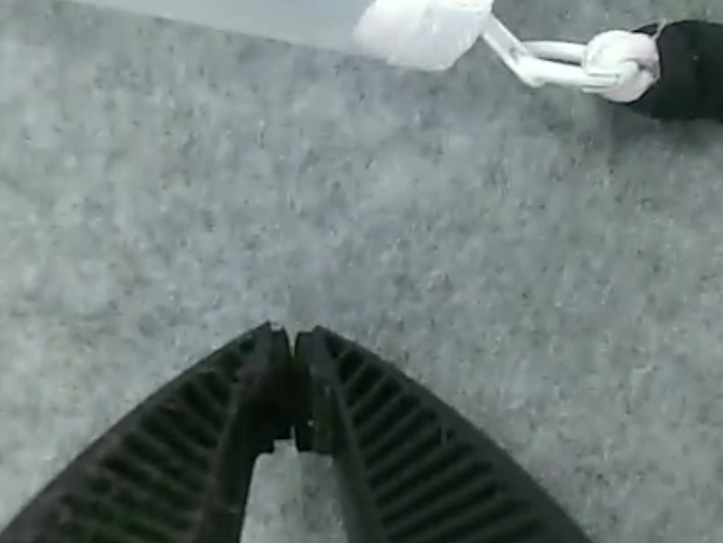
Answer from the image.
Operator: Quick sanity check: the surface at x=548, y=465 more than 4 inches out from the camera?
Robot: yes
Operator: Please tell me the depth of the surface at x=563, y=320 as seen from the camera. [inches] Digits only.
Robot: 6
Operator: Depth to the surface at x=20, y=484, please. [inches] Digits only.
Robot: 5
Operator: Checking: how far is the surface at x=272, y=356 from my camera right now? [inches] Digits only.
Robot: 5
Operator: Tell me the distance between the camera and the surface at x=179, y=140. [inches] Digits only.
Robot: 5
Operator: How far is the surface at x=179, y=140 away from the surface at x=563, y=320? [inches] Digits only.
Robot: 3
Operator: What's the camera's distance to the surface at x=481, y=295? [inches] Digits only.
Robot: 6
